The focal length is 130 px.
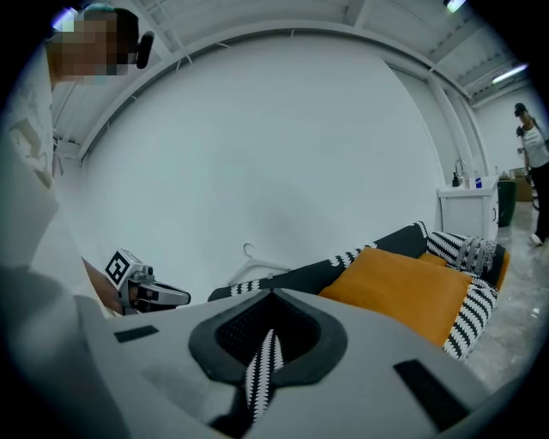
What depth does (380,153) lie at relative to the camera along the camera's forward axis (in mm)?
621

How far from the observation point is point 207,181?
66.0 cm

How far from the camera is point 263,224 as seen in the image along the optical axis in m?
0.67

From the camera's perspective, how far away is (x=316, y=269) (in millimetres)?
637

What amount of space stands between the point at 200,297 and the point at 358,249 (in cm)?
100.8

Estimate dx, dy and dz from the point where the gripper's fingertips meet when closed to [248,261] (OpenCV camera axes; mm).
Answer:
(-135, 165, 568)

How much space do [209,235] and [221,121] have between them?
682mm

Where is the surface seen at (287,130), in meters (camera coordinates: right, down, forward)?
(0.072, -0.504, 0.633)

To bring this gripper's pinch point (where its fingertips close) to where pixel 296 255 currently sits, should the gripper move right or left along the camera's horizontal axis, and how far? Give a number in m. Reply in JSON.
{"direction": "right", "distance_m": 0.122}

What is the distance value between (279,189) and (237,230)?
309mm

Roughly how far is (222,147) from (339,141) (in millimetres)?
664

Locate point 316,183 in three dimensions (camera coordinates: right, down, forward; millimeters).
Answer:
(217, -202, 650)

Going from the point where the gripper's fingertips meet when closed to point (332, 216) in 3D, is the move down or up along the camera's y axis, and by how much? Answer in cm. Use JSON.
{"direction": "up", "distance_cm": 7.9}

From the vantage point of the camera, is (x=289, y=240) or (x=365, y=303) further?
(x=289, y=240)

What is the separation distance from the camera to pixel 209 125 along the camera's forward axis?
636mm

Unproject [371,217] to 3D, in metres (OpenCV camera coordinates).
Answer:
(0.561, -0.024, 0.650)

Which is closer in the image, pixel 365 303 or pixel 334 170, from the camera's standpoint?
pixel 365 303

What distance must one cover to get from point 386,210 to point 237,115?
1062mm

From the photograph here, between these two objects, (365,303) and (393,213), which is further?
(393,213)

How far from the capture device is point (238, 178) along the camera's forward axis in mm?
656

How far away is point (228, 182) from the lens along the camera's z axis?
658mm

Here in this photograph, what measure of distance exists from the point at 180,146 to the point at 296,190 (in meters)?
0.78

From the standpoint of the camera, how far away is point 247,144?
25.27 inches

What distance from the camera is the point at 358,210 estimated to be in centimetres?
65.1

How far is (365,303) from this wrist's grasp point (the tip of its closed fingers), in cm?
44.2
